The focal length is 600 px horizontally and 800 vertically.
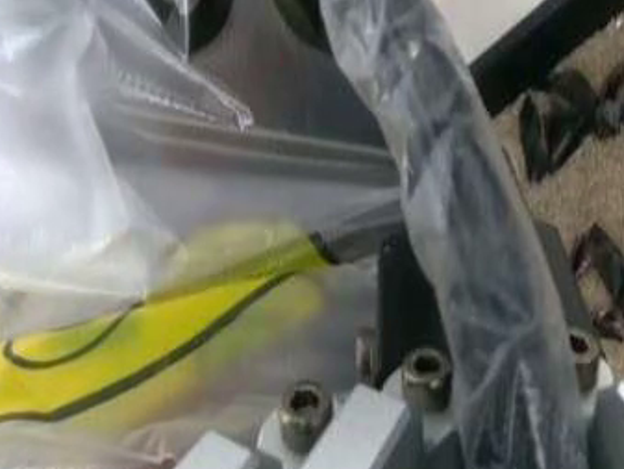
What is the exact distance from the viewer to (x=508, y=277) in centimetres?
8.5

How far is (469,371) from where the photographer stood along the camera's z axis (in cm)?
8.6

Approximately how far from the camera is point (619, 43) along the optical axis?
1.375 feet

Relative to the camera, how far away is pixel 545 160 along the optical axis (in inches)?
17.33

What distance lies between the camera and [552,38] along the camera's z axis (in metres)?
0.43

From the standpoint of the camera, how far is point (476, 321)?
0.09 metres

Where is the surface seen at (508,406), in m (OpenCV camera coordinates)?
(0.028, 0.019, 0.084)

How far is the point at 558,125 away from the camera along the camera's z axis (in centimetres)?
43.8

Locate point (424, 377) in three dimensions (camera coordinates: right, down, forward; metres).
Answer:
(0.017, 0.016, 0.090)

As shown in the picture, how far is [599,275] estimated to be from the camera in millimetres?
394

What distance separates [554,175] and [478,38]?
97 mm

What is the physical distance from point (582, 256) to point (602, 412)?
1.167 feet

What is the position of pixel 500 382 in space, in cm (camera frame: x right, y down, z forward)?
(2.7, 1.6, 8.4)

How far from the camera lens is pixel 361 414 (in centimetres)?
8.2
